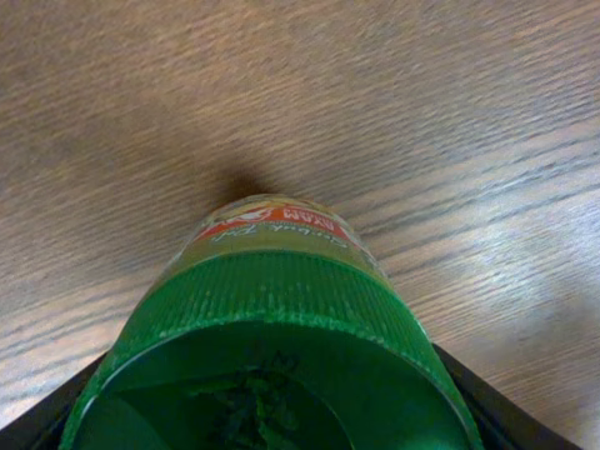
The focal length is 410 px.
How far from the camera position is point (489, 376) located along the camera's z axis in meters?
0.182

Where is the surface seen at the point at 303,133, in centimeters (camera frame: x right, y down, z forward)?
(0.1, -3.3, 14.7)

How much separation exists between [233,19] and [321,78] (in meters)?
0.036

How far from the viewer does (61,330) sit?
5.95 inches

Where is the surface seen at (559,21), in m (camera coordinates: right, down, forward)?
(0.093, -0.073, 0.150)

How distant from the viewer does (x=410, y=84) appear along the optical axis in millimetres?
148

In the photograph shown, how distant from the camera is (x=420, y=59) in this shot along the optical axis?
146 millimetres

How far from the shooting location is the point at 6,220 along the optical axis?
139 millimetres

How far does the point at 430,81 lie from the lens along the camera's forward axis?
148 mm

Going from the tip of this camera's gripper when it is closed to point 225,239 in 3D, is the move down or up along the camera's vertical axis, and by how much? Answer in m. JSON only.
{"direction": "up", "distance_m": 0.031}

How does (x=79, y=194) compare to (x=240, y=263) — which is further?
(x=79, y=194)

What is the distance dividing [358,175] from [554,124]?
77 mm

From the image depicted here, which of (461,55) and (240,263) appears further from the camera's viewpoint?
(461,55)

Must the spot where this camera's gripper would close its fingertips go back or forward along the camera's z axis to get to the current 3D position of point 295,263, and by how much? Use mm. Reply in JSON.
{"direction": "back", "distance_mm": 27}

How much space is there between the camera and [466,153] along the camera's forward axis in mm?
157

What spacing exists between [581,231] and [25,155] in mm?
215

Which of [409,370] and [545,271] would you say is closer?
[409,370]

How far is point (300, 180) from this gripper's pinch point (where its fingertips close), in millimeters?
75

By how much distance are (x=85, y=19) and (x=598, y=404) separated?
26.5 cm

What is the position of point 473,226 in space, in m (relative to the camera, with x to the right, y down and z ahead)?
(0.068, 0.001, 0.164)

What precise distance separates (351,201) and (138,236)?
81 millimetres

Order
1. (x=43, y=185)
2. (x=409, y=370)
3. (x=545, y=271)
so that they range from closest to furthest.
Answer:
(x=409, y=370)
(x=43, y=185)
(x=545, y=271)

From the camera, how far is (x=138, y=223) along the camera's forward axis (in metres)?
0.146

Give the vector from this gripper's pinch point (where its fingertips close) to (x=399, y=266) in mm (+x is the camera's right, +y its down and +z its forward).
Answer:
(46, -17, 69)

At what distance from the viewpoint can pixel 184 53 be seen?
0.135m

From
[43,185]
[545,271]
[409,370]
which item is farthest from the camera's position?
[545,271]

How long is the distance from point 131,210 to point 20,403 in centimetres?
9.4
